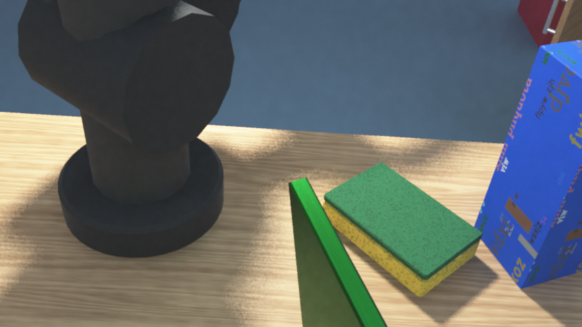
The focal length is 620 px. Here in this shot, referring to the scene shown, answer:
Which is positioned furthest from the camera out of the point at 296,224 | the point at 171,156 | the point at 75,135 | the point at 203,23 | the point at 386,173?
the point at 75,135

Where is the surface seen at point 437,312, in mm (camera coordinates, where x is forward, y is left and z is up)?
(469, -111, -113)

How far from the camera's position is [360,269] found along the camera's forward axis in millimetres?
496

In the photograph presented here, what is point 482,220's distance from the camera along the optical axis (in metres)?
0.522

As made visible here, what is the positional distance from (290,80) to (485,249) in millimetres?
1476

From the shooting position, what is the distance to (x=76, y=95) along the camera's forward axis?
0.414 metres

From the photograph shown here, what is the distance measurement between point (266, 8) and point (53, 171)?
185.9 cm

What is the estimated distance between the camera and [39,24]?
417mm

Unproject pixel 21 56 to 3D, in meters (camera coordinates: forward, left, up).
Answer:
(0.437, 0.191, 0.075)

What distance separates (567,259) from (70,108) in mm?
1549

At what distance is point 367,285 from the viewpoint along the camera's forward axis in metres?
0.484

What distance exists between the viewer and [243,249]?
0.505 m

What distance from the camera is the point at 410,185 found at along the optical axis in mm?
538

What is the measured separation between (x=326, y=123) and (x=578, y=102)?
54.76 inches

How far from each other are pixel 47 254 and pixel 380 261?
0.265 metres

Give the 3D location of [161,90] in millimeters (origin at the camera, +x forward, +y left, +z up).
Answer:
(406, 85, 48)

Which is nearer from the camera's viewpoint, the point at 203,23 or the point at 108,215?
the point at 203,23

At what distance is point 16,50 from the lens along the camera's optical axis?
1979 millimetres

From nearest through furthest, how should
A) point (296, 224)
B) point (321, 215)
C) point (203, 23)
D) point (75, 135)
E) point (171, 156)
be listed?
point (321, 215) < point (296, 224) < point (203, 23) < point (171, 156) < point (75, 135)

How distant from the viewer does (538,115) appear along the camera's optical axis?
0.436 m

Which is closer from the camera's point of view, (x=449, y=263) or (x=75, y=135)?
(x=449, y=263)

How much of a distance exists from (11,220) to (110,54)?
0.209 meters
